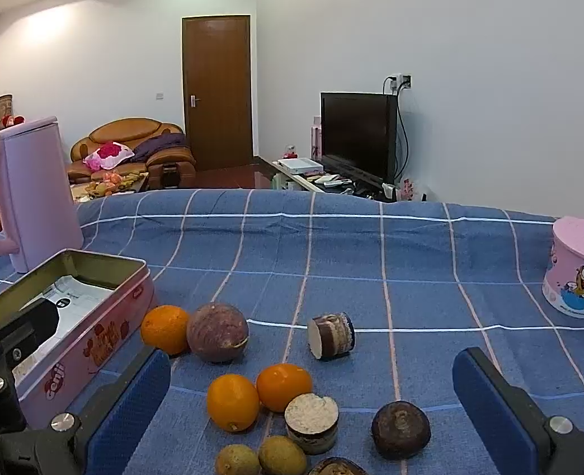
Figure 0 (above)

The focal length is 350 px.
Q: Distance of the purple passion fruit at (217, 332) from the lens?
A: Measured from the camera, the purple passion fruit at (217, 332) is 0.24 m away.
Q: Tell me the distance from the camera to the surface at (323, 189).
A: The surface at (323, 189) sits 1.83 m from the camera.
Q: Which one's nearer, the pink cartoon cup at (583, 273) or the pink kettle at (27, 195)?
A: Comparing the pink cartoon cup at (583, 273) and the pink kettle at (27, 195), the smaller distance from the camera belongs to the pink cartoon cup.
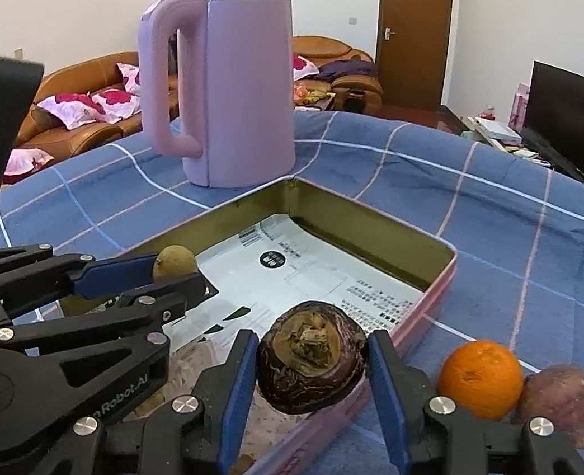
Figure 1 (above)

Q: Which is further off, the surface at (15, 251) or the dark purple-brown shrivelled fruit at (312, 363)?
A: Given the surface at (15, 251) and the dark purple-brown shrivelled fruit at (312, 363), the farther one from the lens is the surface at (15, 251).
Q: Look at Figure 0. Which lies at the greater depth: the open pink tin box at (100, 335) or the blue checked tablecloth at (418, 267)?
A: From the camera's viewpoint, the farther of the open pink tin box at (100, 335) and the blue checked tablecloth at (418, 267) is the blue checked tablecloth.
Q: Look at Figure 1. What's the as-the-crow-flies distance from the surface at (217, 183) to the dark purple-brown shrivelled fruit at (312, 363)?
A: The actual distance between the surface at (217, 183) and the dark purple-brown shrivelled fruit at (312, 363) is close to 0.29 m.
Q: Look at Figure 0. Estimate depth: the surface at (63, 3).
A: Seen from the camera, the surface at (63, 3) lies at a depth of 2.80 m.
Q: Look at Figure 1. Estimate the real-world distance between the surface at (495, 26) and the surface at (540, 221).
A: The surface at (495, 26) and the surface at (540, 221) are 3.06 m apart.
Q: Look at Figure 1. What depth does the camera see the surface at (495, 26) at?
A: Along the camera's viewing axis, the surface at (495, 26) is 2.18 m out.
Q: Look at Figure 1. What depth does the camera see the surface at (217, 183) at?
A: From the lens, the surface at (217, 183) is about 0.36 m away.
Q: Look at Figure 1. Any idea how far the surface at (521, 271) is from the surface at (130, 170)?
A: The distance separating the surface at (521, 271) and the surface at (130, 170) is roughly 0.42 m.
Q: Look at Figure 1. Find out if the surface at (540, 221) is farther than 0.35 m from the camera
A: no
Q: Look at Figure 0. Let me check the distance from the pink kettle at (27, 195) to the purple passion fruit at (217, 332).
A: Taking depth into account, the pink kettle at (27, 195) and the purple passion fruit at (217, 332) are 0.37 m apart.
